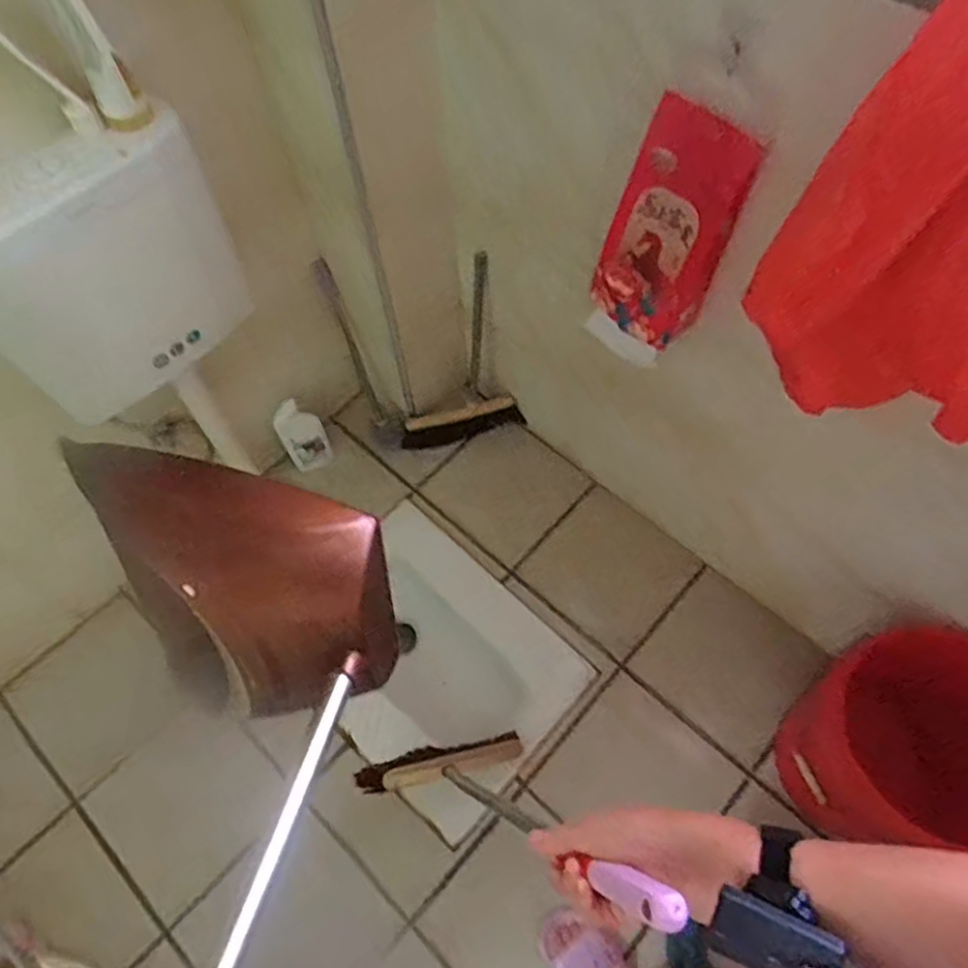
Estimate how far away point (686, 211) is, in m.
0.857
